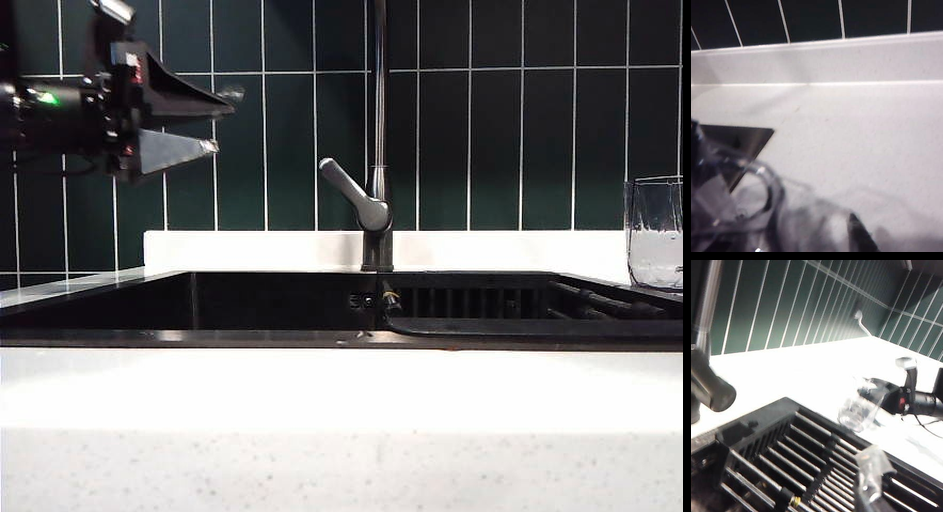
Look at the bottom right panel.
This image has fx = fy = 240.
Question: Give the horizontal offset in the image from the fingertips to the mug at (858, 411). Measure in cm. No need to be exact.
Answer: 15 centimetres right

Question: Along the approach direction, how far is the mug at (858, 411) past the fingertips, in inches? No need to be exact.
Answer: ~14 inches

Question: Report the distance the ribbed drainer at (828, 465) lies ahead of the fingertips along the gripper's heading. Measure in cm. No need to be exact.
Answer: ~27 centimetres

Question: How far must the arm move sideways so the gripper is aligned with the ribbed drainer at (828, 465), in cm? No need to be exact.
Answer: 8 centimetres right

